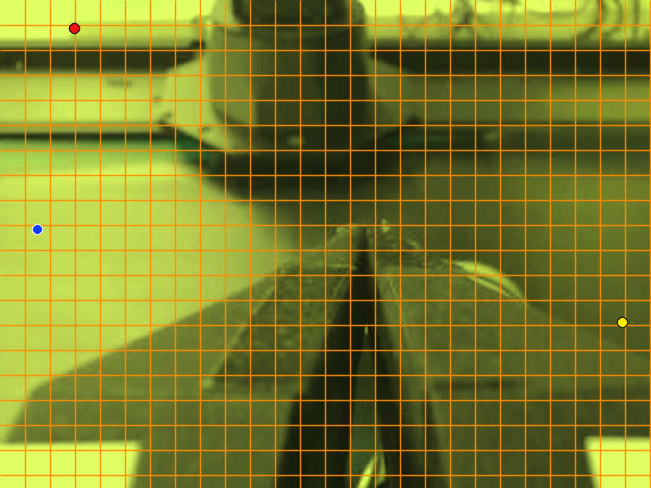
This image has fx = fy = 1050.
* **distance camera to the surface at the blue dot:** 29.6 inches
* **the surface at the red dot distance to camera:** 49.5 inches
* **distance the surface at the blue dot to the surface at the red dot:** 22.5 inches
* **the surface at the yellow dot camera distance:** 25.6 inches
